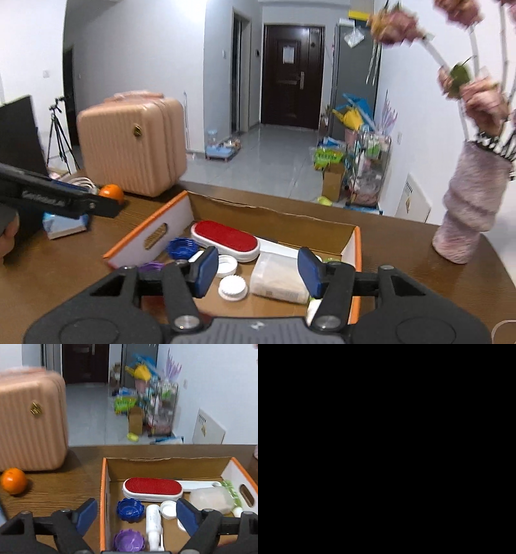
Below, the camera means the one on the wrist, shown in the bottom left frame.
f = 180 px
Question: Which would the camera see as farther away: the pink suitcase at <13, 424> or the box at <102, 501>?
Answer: pink suitcase

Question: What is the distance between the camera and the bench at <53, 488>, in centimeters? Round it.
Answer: 40

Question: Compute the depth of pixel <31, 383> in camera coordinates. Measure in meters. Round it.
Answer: 0.33

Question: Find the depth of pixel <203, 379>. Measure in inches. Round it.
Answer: 55

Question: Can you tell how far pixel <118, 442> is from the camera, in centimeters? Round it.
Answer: 211

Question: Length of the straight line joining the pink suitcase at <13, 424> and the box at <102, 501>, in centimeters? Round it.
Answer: 27

